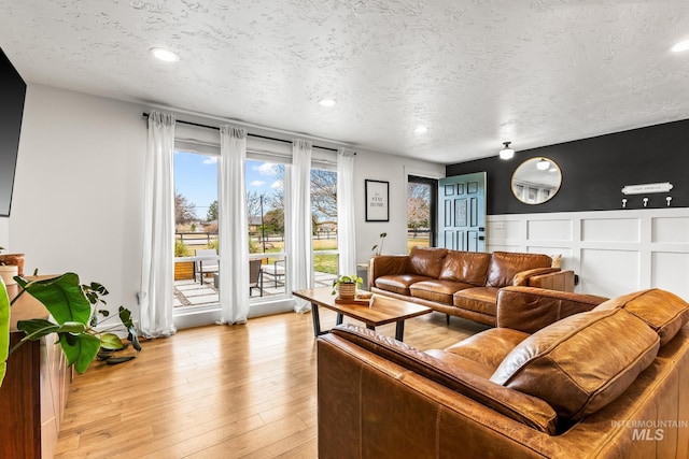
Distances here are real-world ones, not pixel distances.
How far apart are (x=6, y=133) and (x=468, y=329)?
4.42 meters

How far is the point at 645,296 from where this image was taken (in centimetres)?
131

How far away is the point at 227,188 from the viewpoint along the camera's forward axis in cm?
368

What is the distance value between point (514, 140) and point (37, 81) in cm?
543

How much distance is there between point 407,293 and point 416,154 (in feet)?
8.56

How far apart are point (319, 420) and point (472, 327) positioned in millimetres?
2841

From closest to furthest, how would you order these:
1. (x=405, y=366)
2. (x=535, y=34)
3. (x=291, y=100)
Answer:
1. (x=405, y=366)
2. (x=535, y=34)
3. (x=291, y=100)

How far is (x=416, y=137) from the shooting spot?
4398mm

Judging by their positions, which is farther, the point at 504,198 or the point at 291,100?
the point at 504,198

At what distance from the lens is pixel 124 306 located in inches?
124

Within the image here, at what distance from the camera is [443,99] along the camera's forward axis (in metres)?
3.10

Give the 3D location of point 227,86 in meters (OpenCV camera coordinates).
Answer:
(-1.04, -1.28, 2.82)

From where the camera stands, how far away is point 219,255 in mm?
3752

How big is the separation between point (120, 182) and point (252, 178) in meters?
1.42

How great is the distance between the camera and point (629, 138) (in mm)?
4109

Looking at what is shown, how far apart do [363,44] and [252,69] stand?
0.93m

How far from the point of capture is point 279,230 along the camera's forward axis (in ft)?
14.1

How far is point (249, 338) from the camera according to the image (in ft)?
10.7

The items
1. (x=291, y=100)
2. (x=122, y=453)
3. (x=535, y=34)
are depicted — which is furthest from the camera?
(x=291, y=100)

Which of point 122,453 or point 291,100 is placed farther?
point 291,100

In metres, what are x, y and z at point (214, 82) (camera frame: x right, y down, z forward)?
(-1.12, -1.27, 2.73)

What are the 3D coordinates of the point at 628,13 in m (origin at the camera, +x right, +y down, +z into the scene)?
(1.64, -1.25, 1.83)
